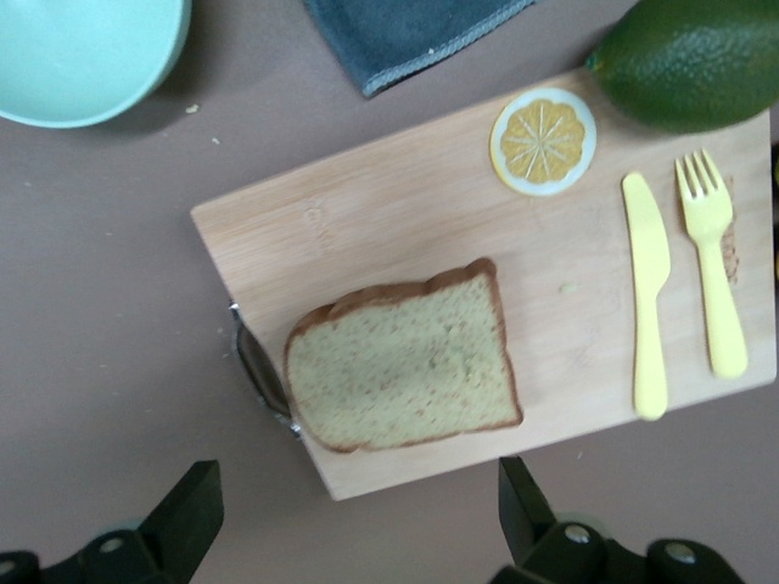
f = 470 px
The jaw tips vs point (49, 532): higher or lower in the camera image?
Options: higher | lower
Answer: higher
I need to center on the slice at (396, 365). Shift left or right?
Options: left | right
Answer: right
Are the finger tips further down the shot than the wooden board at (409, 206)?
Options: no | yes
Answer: yes
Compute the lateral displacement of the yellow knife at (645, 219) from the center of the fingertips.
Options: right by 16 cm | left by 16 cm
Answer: right by 16 cm
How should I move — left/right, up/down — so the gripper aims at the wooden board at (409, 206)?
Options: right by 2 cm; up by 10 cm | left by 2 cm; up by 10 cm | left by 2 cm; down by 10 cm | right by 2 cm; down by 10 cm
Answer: right by 2 cm; up by 10 cm
